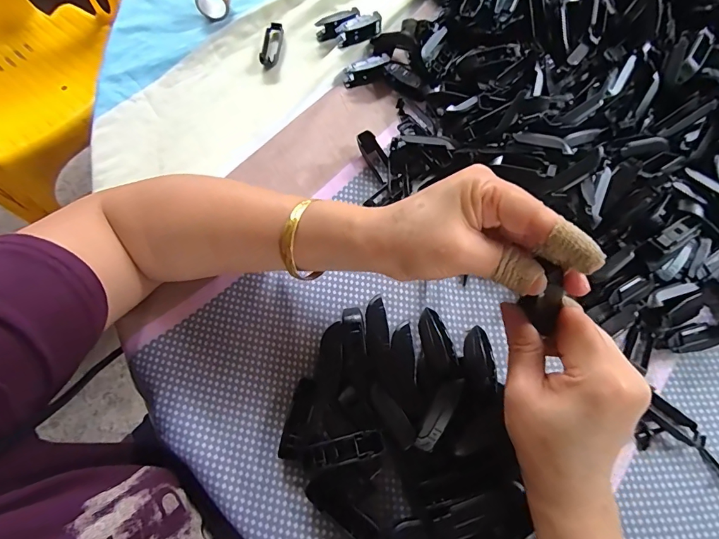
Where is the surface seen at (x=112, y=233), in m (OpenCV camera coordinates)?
(-0.177, -0.026, 0.293)

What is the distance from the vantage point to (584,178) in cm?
31.1

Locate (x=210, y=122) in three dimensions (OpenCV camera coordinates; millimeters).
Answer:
(-146, -145, 402)

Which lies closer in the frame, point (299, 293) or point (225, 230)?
point (225, 230)

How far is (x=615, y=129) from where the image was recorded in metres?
0.35

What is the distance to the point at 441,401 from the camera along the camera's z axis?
27.4cm

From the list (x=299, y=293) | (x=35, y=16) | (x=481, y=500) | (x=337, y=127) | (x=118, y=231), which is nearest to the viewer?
(x=481, y=500)

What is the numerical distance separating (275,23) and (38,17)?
1.10 metres

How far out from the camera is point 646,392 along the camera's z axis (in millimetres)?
207

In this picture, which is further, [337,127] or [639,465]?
[337,127]

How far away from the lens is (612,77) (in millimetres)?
365

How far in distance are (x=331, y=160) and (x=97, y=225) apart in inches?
7.63

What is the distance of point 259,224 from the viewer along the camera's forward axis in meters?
0.27

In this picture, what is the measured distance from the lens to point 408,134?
13.81 inches

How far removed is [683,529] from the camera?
281mm

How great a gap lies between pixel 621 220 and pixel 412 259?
197 mm

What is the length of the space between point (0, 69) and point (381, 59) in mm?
1190

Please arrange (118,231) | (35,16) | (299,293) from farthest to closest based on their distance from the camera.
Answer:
1. (35,16)
2. (299,293)
3. (118,231)

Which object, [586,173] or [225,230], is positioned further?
[586,173]

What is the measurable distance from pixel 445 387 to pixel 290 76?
0.34 m

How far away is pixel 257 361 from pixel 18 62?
1.26 m

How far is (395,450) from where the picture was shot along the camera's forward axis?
0.28 meters

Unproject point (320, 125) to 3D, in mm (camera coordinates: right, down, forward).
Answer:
(-37, -137, 387)
